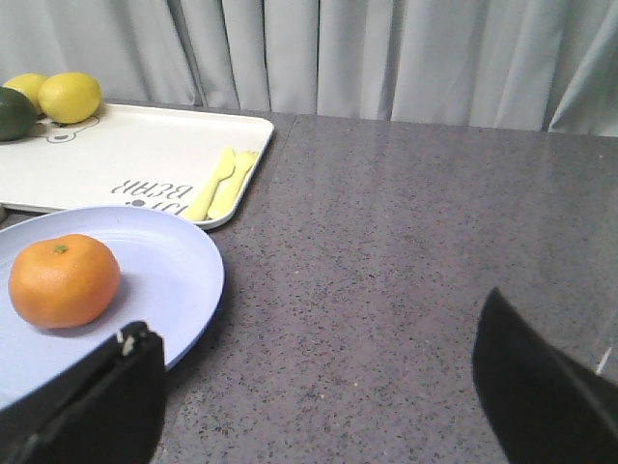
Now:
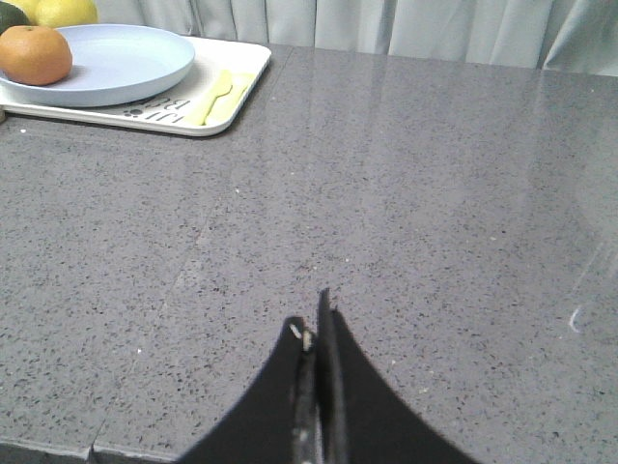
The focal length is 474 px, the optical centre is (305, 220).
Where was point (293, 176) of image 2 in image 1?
[297, 275]
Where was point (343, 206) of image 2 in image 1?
[349, 312]
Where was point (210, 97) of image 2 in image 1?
[213, 181]
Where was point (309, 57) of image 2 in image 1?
[311, 127]
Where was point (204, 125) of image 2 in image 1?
[206, 219]
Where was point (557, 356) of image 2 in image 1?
out of view
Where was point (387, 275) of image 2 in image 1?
[398, 402]
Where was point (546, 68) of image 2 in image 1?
[551, 130]
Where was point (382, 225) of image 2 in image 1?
[391, 336]
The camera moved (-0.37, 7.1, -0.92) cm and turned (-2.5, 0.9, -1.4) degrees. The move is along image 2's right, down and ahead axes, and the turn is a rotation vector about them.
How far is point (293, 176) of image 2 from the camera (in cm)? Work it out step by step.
Same point in image 1: (297, 275)
Lens distortion: small
With the camera's turn undone = (297, 275) rotated by (2.5, -0.9, 1.4) degrees = (289, 254)
Disparity in y = 254 - 176 = 78 px
Pixels from centre = 254 - 220 = 34 px
Depth = (focal length * move down - pixels from centre * move ahead) / disparity = (474 * 7.1 - 34 * (-0.92)) / 78 = (3365.4 - (-31.28)) / 78 = 3396.68 / 78 = 43.5 cm
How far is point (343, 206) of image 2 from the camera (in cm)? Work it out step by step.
Same point in image 1: (349, 312)
Lens distortion: small
With the camera's turn undone = (349, 312) rotated by (2.5, -0.9, 1.4) degrees = (339, 292)
Disparity in y = 292 - 206 = 86 px
Pixels from centre = 292 - 220 = 72 px
Depth = (focal length * move down - pixels from centre * move ahead) / disparity = (474 * 7.1 - 72 * (-0.92)) / 86 = (3365.4 - (-66.24)) / 86 = 3431.64 / 86 = 39.9 cm
